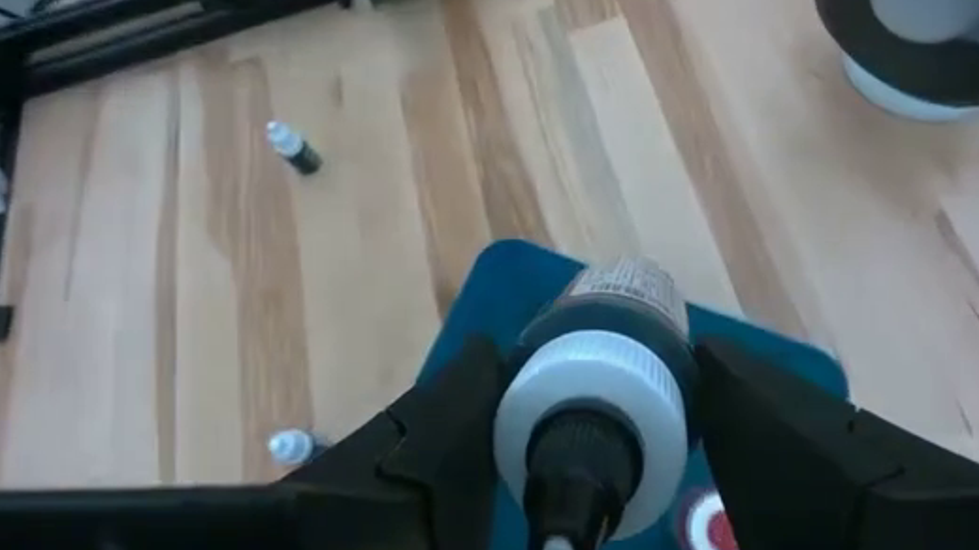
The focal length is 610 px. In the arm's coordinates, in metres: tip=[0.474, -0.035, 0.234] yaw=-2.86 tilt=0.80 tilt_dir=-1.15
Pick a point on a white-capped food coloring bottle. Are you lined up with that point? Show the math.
White-capped food coloring bottle: pixel (595, 402)
Spot straight below the gripper: (600, 355)
Gap right in the image ≈ 0.001 m
Gap up in the image ≈ -0.013 m
Image right, in the arm's axes = (cos(yaw), sin(yaw)) = (cos(-2.86), sin(-2.86)) = (-0.961, -0.278)
Image up, in the arm's axes = (-sin(yaw), cos(yaw)) = (0.278, -0.961)
Move = gap right · image right + gap up · image up = 0.001 · (-0.961, -0.278) + (-0.013) · (0.278, -0.961) = (-0.005, 0.012) m
New position = tip + move = (0.474, -0.035) + (-0.005, 0.012) = (0.469, -0.023) m
Distance to move = √((-0.005)² + 0.012²) = 0.013 m
Lined up (within 0.02 m)? 0.013 < 0.02, so yes
